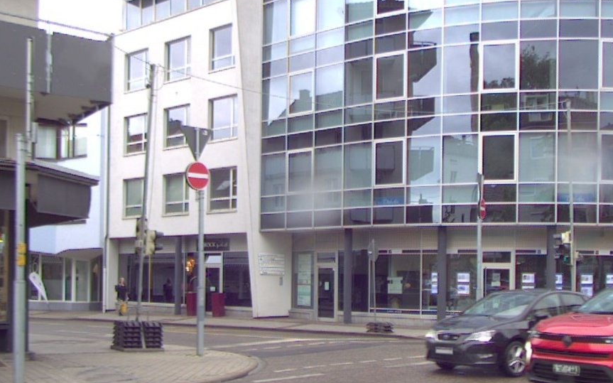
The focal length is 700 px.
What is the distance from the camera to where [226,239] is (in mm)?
30695

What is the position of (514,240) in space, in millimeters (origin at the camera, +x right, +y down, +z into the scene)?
(7361, 1706, 25237)

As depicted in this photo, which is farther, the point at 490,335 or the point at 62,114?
the point at 62,114

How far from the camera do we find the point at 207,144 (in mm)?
31114

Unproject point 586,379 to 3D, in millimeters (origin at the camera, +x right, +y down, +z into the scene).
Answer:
(3400, 2204, 8541)

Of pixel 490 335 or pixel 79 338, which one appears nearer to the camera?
pixel 490 335

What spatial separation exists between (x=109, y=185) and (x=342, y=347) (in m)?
21.9

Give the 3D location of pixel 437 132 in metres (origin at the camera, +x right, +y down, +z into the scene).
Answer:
(4.57, -1.94, 25.22)

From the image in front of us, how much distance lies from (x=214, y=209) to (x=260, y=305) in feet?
15.2

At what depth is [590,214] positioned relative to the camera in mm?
24294

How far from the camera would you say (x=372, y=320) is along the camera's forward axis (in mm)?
23271

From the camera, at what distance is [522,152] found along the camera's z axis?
24.7 meters

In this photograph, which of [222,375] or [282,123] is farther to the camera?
[282,123]

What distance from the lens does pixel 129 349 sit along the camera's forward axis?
1489 centimetres

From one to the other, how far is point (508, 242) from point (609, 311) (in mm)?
16794

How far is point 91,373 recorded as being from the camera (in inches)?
429

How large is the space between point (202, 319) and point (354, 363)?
15234 mm

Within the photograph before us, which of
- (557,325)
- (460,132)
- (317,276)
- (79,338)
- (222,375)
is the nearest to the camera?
(557,325)

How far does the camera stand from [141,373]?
11.3 m

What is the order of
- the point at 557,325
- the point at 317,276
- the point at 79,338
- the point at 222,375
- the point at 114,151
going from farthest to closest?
1. the point at 114,151
2. the point at 317,276
3. the point at 79,338
4. the point at 222,375
5. the point at 557,325

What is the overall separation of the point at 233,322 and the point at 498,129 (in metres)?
11.6

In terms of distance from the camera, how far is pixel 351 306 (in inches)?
1065

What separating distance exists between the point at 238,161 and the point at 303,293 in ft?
20.0
